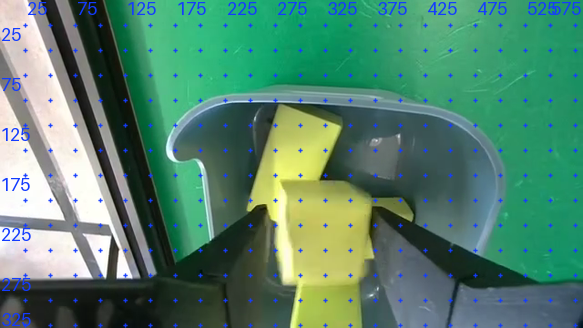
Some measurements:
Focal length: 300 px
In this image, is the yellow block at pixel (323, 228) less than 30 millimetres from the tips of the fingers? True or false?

True

